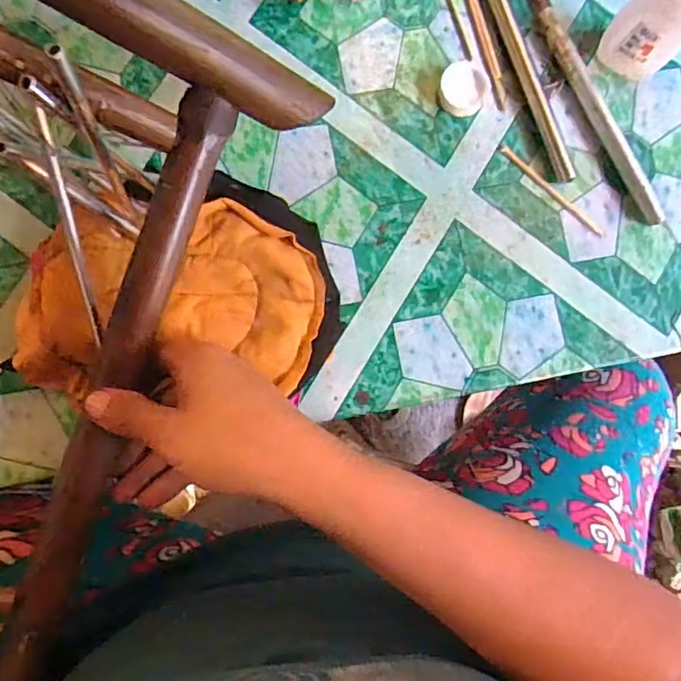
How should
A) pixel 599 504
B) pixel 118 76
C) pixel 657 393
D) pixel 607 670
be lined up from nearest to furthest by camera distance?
pixel 607 670
pixel 118 76
pixel 599 504
pixel 657 393

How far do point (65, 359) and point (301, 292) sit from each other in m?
0.139

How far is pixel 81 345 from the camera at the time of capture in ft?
1.032

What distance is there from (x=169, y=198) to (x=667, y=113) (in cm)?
33.8

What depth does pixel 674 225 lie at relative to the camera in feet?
1.239

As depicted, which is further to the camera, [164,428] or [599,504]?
[599,504]

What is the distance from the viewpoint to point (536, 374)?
0.358 meters

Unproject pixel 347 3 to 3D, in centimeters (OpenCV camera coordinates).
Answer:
(0.5, -22.2, 36.9)

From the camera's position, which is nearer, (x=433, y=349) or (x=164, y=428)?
(x=164, y=428)

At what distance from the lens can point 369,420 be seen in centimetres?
94.1

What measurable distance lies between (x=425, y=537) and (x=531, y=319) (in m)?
0.173

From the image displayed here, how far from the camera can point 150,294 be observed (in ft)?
0.938

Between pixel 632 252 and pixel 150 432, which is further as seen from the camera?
pixel 632 252

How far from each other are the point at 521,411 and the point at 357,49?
1.071ft

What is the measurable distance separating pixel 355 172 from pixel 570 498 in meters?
0.298

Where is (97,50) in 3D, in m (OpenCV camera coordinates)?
(-0.154, -0.184, 0.356)

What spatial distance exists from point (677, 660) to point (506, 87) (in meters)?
0.335

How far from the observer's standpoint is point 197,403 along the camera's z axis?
0.257 meters

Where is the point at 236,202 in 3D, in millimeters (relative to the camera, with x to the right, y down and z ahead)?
(-62, -82, 333)

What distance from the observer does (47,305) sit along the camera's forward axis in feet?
1.073

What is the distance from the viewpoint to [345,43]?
14.47 inches

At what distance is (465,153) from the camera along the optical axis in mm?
371

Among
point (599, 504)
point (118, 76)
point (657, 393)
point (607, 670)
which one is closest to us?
point (607, 670)
